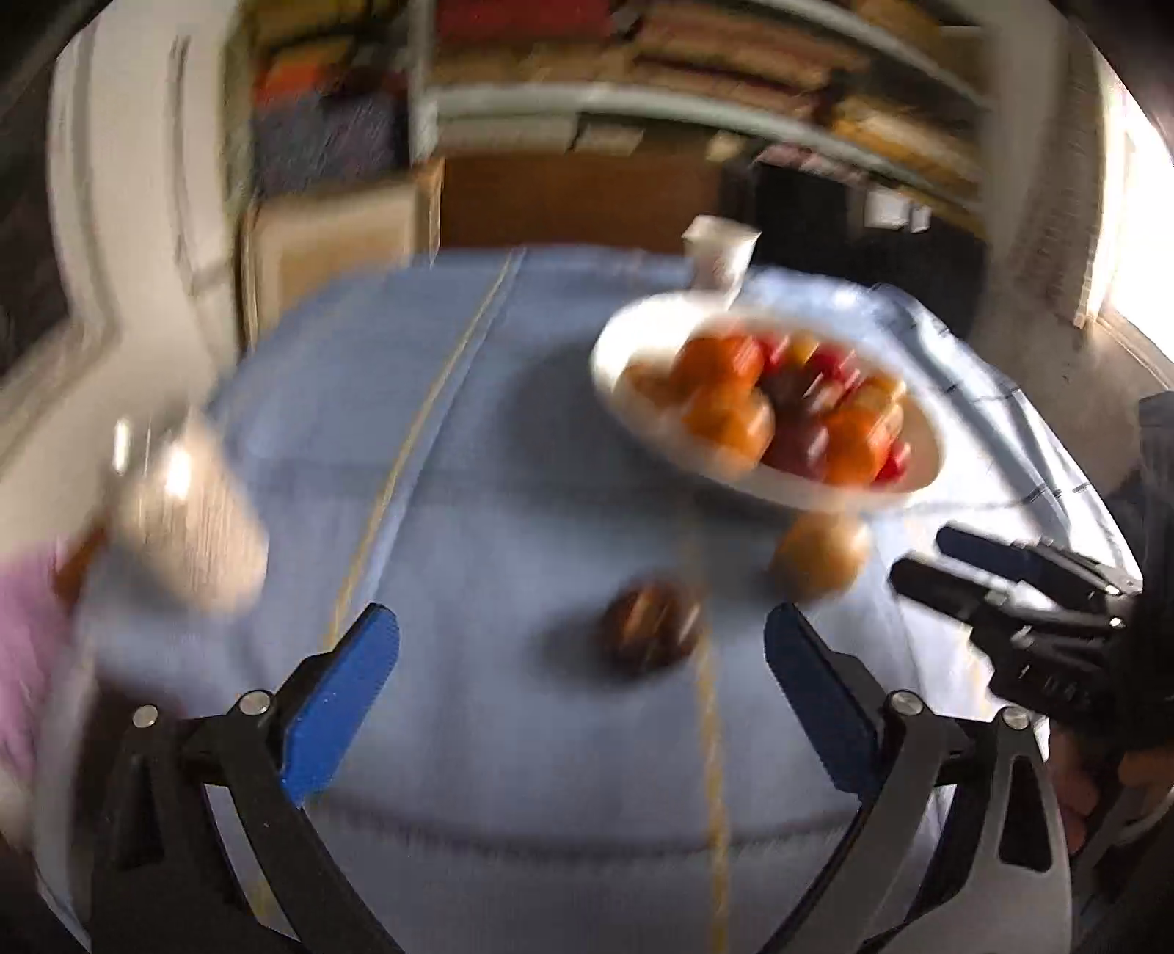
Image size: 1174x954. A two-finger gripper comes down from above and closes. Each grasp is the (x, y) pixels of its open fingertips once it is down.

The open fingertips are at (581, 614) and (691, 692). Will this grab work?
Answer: Yes

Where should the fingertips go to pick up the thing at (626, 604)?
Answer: [[577, 614], [717, 663]]

